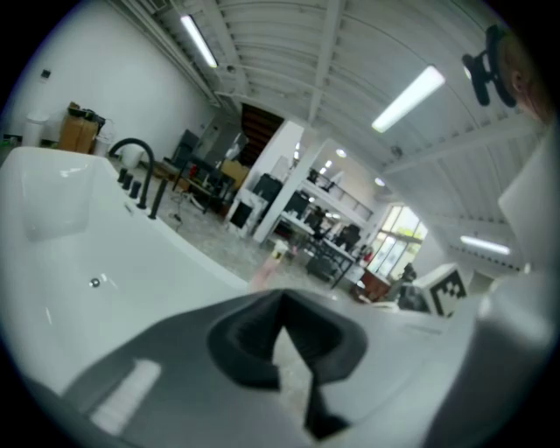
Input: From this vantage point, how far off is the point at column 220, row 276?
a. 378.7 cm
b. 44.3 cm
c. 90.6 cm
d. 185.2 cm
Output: b
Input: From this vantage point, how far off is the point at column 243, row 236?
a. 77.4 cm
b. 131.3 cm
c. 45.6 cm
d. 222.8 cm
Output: d
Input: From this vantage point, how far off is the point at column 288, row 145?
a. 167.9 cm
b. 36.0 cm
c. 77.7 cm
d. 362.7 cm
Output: d
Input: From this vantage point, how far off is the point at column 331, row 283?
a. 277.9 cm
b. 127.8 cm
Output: a
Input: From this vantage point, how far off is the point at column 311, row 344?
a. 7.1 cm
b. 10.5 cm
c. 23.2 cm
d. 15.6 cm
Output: a
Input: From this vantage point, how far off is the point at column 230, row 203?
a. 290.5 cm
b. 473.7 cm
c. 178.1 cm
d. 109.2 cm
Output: a
